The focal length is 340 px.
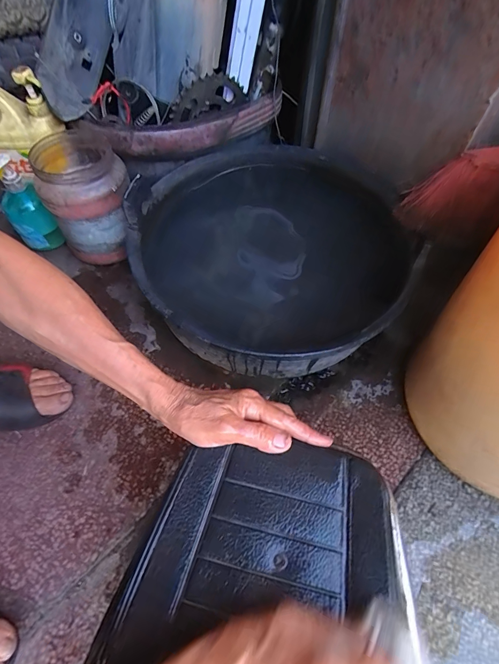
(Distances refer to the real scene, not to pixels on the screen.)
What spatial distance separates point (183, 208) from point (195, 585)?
1.745 feet

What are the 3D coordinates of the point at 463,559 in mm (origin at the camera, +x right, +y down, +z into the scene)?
(261, 278, 422)

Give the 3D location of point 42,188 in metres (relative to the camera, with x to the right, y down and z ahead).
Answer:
(-0.309, -0.213, 0.513)

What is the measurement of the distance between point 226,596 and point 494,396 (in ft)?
0.983

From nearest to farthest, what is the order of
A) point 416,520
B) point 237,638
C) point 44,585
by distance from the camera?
point 237,638, point 44,585, point 416,520

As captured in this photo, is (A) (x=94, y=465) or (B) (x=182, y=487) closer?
(B) (x=182, y=487)

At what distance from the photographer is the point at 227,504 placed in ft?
0.979

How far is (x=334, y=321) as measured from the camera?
562mm

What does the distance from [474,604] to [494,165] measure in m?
0.525

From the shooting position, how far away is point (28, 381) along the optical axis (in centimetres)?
47.6

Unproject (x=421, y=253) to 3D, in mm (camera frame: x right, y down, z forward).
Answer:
(235, -107, 473)

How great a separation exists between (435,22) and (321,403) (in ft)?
1.663

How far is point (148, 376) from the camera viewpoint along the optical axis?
12.72 inches

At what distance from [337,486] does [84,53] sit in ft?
2.352

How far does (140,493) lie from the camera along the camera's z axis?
0.440m

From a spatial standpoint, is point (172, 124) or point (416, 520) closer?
point (416, 520)

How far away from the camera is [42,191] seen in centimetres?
51.4

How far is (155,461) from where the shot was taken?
46.1 cm

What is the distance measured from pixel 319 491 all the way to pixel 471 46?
1.729 ft

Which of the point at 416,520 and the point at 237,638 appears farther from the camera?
the point at 416,520

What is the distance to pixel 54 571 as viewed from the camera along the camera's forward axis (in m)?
0.398

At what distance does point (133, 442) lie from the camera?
47.2 cm

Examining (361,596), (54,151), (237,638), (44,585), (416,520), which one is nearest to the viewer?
(237,638)
